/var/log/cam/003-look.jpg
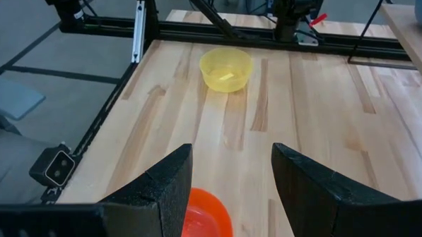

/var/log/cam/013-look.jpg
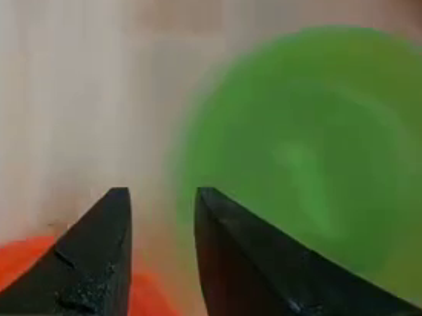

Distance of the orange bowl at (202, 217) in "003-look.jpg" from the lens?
About 33.1 cm.
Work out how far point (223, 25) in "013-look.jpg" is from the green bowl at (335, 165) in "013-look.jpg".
They're about 8.0 cm apart.
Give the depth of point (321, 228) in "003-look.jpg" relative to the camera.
About 6.9 cm.
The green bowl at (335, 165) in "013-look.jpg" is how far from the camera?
Its depth is about 23.2 cm.
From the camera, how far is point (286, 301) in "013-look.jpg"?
Roughly 6.7 cm.
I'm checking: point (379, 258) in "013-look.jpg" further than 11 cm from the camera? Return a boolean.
True
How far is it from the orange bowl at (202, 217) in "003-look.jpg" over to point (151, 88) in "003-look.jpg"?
approx 30.2 cm
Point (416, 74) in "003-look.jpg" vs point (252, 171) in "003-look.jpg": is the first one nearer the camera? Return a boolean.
False
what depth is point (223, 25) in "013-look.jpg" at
23.2 cm from the camera.
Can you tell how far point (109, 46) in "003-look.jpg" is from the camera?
I'd estimate 205.5 cm.
